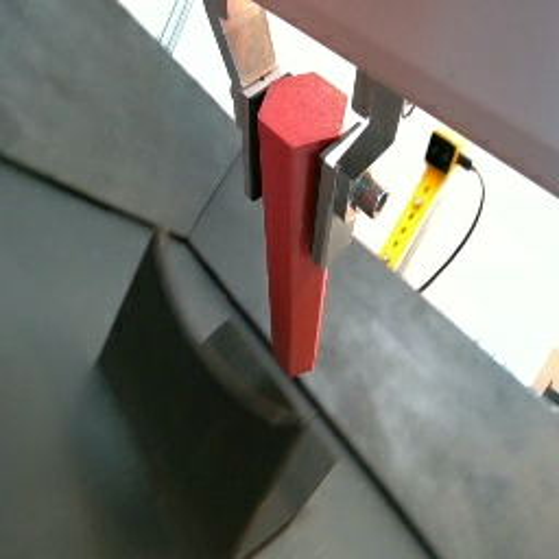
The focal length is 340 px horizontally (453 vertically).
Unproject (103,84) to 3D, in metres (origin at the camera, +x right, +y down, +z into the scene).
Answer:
(-0.199, -0.175, 0.398)

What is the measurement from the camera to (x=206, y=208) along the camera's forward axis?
0.535 meters

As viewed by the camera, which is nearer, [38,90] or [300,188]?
[300,188]

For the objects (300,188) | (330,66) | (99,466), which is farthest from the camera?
(330,66)

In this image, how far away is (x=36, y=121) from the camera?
0.331 meters

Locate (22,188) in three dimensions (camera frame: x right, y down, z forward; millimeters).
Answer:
(-224, -63, 303)

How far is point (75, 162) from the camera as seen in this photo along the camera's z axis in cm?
36.2

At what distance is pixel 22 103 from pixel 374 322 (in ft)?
1.358

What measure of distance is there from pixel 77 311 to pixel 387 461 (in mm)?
293

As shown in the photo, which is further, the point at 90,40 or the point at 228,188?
the point at 228,188

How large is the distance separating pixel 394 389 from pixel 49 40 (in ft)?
1.506

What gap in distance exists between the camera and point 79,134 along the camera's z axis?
368 mm

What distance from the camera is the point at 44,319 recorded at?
0.668 feet

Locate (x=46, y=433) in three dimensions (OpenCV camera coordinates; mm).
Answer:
(-102, 51, 153)

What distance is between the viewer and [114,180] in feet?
1.316

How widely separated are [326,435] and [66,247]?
0.272 m

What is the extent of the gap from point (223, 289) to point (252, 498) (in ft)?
1.058

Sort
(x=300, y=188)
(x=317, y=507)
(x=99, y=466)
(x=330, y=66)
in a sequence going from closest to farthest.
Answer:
(x=300, y=188) → (x=99, y=466) → (x=317, y=507) → (x=330, y=66)

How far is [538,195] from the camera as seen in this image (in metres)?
0.486

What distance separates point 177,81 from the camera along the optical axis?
50.7cm

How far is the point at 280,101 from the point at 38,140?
0.317 metres

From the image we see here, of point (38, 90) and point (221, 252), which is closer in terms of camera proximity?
point (38, 90)

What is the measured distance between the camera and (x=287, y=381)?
15.05 inches
